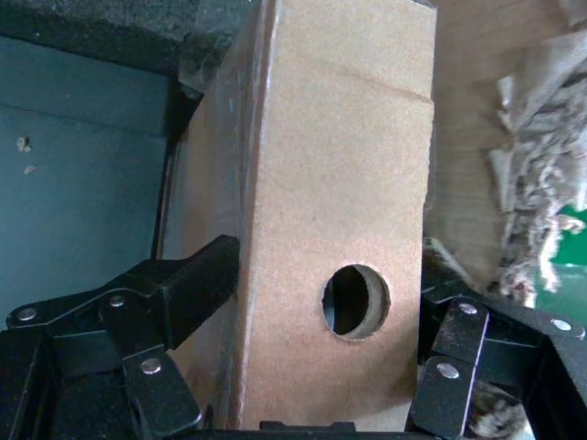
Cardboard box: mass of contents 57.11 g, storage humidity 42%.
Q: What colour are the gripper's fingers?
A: The gripper's fingers are black.
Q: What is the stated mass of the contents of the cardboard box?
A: 57.11 g
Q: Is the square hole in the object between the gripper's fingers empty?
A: The hole is round, not square.
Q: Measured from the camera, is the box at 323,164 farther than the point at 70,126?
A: nope
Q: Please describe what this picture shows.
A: A cardboard box with a hole in its face stands between the two fingers of a gripper, with shredded-looking material to the right.
